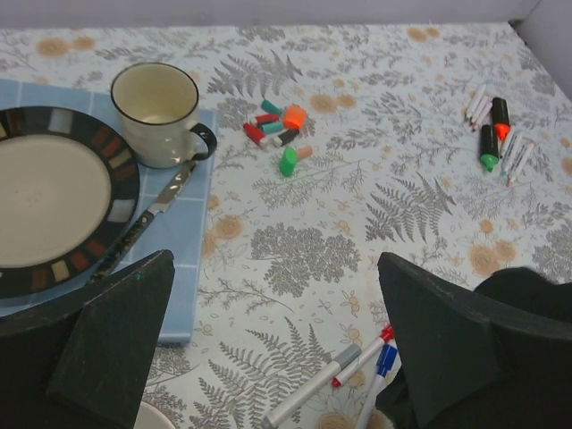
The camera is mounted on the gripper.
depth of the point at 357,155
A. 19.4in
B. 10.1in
A
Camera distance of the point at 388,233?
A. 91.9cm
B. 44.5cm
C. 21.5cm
B
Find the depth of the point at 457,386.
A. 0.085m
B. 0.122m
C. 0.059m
A
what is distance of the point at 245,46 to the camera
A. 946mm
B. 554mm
B
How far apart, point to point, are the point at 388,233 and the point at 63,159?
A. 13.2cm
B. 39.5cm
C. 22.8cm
B
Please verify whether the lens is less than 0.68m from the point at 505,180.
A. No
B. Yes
B
